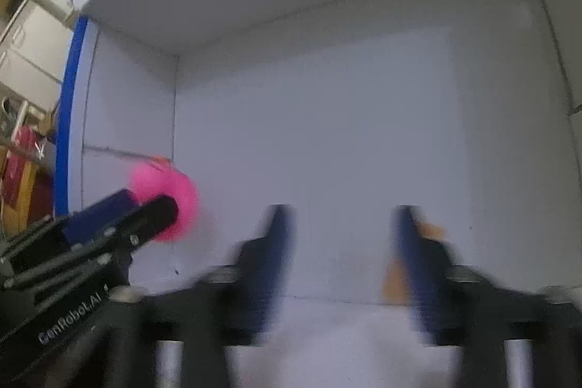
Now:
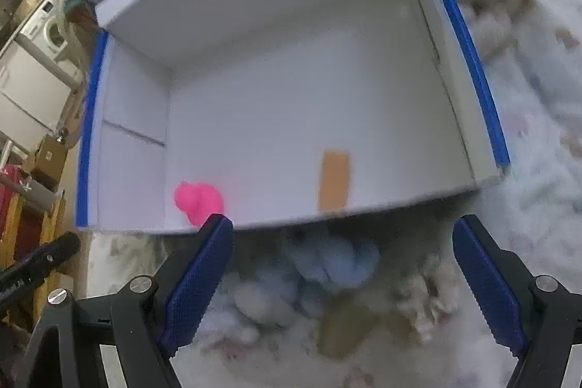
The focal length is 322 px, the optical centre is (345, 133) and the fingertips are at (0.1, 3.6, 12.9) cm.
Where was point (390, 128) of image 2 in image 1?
[500, 195]
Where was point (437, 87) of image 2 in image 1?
[566, 146]
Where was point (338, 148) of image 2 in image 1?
[423, 212]
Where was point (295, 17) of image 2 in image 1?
out of view
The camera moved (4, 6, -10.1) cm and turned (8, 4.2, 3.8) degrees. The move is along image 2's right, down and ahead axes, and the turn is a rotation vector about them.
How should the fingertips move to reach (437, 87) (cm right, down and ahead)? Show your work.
Same point in image 1: (566, 146)
Lens distortion: too large to triangulate
Depth by eye ≈ 26.5 cm
Right of the camera ≈ 7.8 cm
Down from the camera ≈ -3.9 cm
Offset = (right, down, depth) − fingertips = (7.8, -3.9, 26.5) − (0.1, 3.6, 12.9) = (7.7, -7.5, 13.6) cm
Between the fingers? no
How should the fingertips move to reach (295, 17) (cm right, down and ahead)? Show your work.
Same point in image 1: out of view, so can't triangulate
Depth by eye ≈ 33.5 cm
Right of the camera ≈ -5.5 cm
Down from the camera ≈ -12.7 cm
Offset = (right, down, depth) − fingertips = (-5.5, -12.7, 33.5) − (0.1, 3.6, 12.9) = (-5.6, -16.3, 20.6) cm
Between the fingers? no
